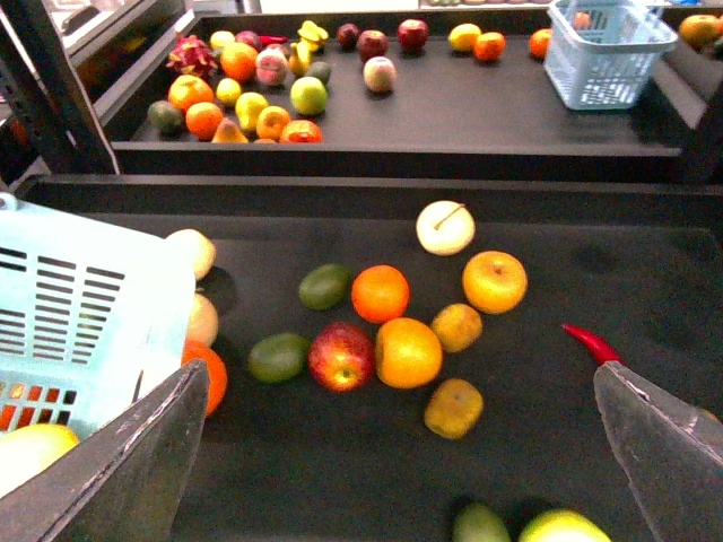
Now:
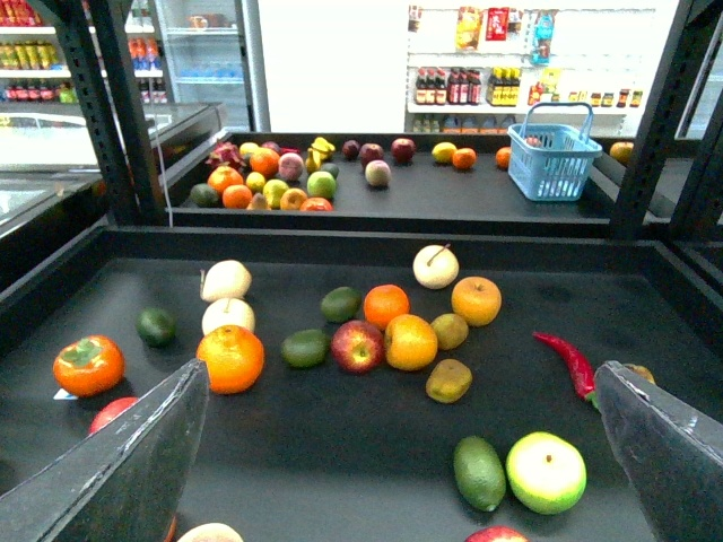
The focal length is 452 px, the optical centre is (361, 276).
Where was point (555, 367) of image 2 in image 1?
[588, 380]
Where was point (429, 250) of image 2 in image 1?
[439, 208]
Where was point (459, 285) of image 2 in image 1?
[473, 262]
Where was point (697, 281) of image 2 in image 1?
out of view
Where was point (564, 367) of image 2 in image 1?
hidden
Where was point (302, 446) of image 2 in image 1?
[271, 500]
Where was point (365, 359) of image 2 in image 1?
[350, 380]
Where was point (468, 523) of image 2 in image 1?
out of view
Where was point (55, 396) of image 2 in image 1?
out of view
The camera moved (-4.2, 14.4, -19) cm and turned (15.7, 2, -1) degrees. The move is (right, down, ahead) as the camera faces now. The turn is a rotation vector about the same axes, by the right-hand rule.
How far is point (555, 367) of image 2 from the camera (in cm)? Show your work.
Same point in image 1: (588, 380)
Lens distortion: small
Corrected for the turn = (588, 380) rotated by (-15.7, -2, 1) degrees = (589, 524)
Disparity in y = 524 − 367 = 157 px
Pixels from centre = 524 − 276 = 248 px
Depth = (focal length × move down − pixels from centre × move ahead) / disparity = (452 × 14.4 − 248 × (-19)) / 157 = (6508.8 − (-4712)) / 157 = 11220.8 / 157 = 71.5 cm
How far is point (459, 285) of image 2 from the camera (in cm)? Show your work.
Same point in image 1: (473, 262)
Lens distortion: small
Corrected for the turn = (473, 262) rotated by (-15.7, -2, 1) degrees = (459, 390)
Disparity in y = 390 − 285 = 105 px
Pixels from centre = 390 − 276 = 114 px
Depth = (focal length × move down − pixels from centre × move ahead) / disparity = (452 × 14.4 − 114 × (-19)) / 105 = (6508.8 − (-2166)) / 105 = 8674.8 / 105 = 82.6 cm
